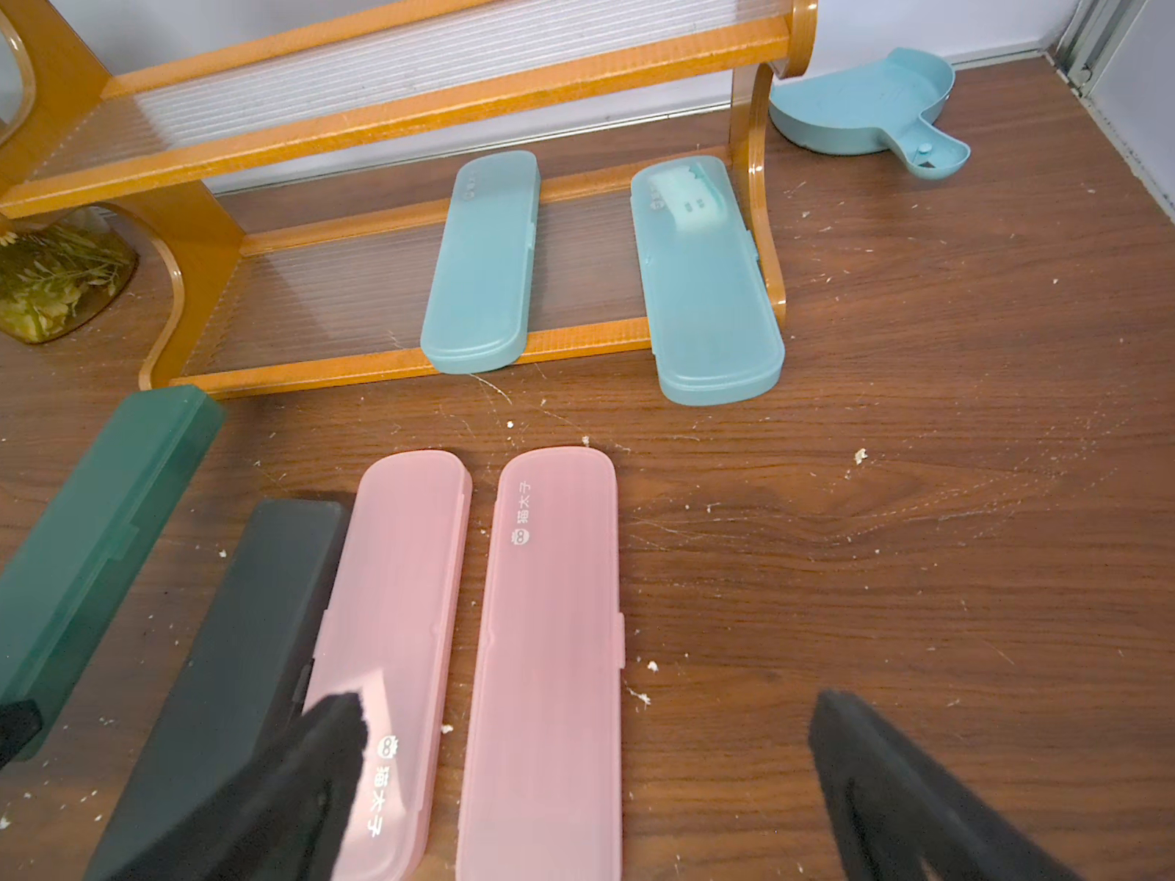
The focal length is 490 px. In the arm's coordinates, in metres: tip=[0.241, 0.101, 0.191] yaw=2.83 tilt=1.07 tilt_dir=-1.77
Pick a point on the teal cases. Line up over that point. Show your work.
Teal cases: at (481, 259)
Going straight down, the gripper lands at: (643, 771)
Offset right in the image ≈ -0.095 m
Offset up in the image ≈ 0.319 m
Image right, in the arm's axes = (cos(yaw), sin(yaw)) = (cos(2.83), sin(2.83)) = (-0.952, 0.307)
Image up, in the arm's axes = (-sin(yaw), cos(yaw)) = (-0.307, -0.952)
Move = offset right × image right + offset up × image up = -0.095 × (-0.952, 0.307) + 0.319 × (-0.307, -0.952) = (-0.007, -0.333) m
Target = tip + move = (0.241, 0.101) + (-0.007, -0.333) = (0.234, -0.232) m
Length of the move = √((-0.007)² + (-0.333)²) = 0.333 m
Lined up already (within 0.02 m)? 0.333 ≥ 0.02, so no
